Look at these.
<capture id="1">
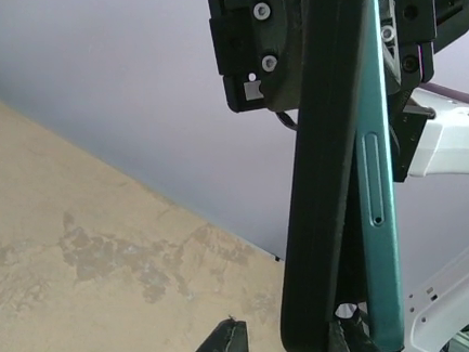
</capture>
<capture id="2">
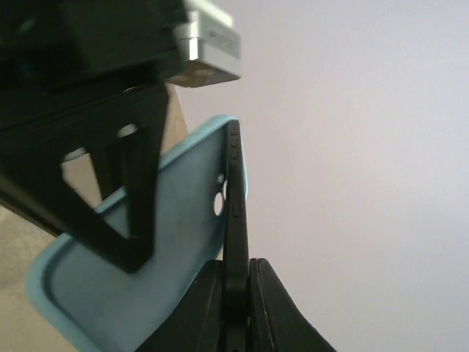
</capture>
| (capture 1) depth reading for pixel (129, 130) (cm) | 77.2 |
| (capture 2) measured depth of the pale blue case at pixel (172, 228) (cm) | 14.4 |
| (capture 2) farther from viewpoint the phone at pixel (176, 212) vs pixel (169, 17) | phone at pixel (176, 212) |
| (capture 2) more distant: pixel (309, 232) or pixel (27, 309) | pixel (309, 232) |
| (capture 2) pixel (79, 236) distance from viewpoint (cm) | 9.7 |
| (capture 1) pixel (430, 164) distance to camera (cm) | 31.4 |
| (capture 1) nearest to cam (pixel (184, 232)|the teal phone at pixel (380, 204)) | teal phone at pixel (380, 204) |
